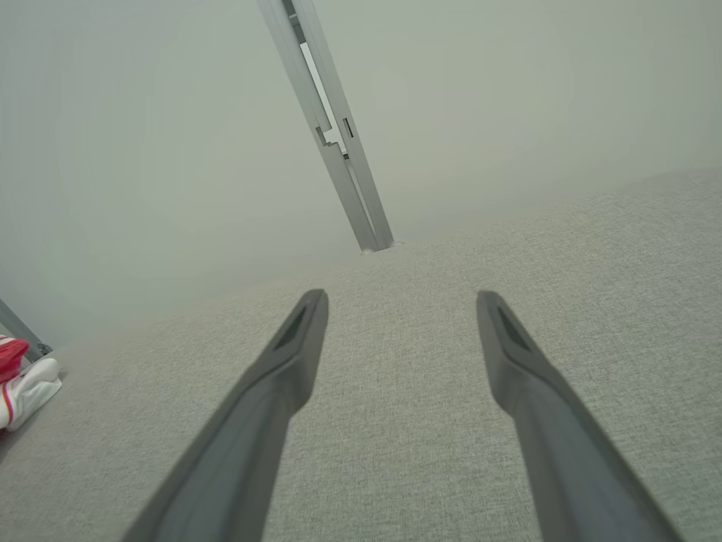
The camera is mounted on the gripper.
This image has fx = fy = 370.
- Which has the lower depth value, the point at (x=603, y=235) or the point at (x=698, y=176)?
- The point at (x=603, y=235).
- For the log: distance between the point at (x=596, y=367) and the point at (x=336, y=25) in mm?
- Roughly 627 mm.
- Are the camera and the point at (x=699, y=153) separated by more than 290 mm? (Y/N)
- Y.
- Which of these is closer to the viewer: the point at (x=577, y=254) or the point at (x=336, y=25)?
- The point at (x=577, y=254).
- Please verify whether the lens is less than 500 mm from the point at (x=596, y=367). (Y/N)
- Y.
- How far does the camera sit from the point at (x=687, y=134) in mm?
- Roughly 611 mm.
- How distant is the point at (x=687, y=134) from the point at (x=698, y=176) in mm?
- Roughly 337 mm.
